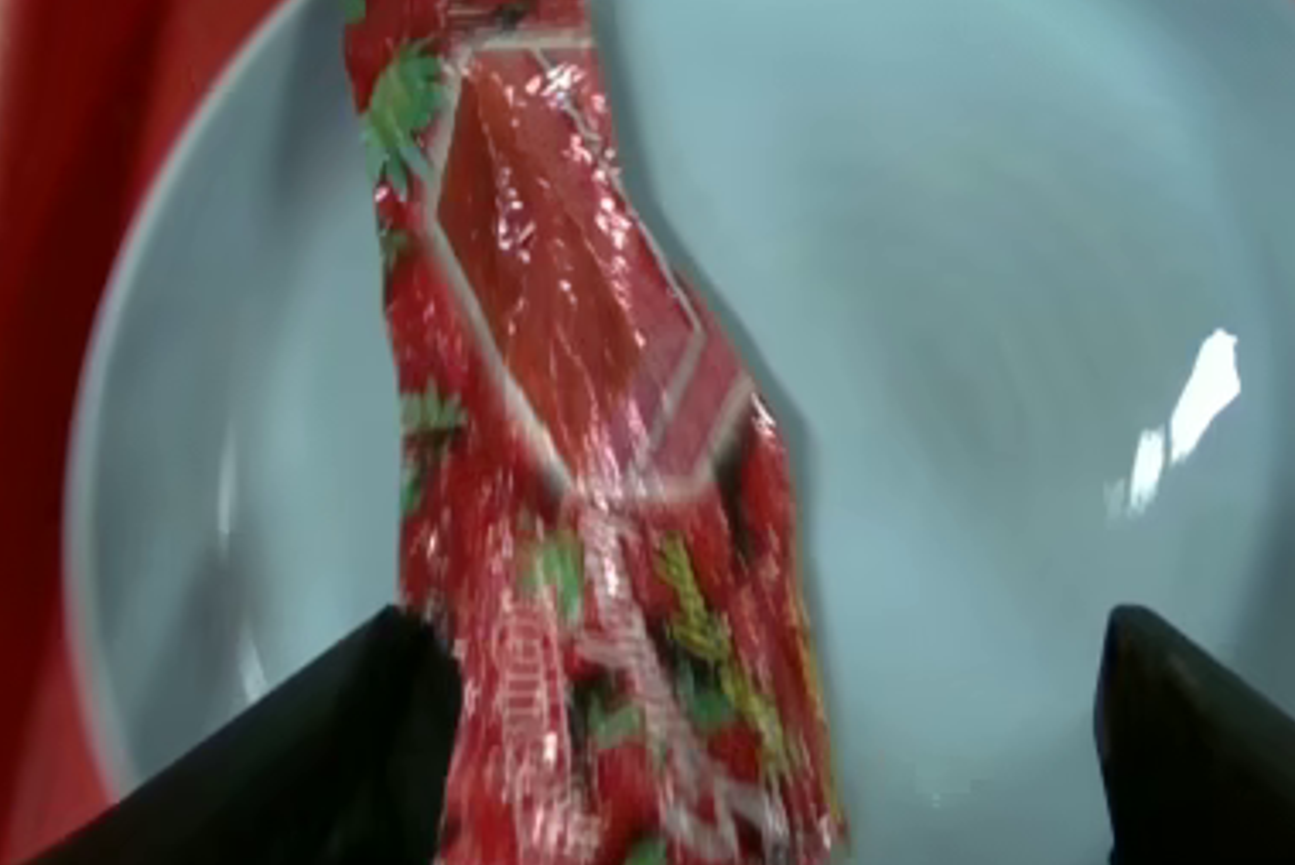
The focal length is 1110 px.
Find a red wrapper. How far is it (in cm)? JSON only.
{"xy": [596, 572], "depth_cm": 13.7}
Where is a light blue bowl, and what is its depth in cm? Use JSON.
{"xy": [1016, 169], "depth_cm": 16.8}
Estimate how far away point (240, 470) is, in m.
0.137
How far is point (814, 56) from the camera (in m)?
0.160
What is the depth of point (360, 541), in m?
0.143
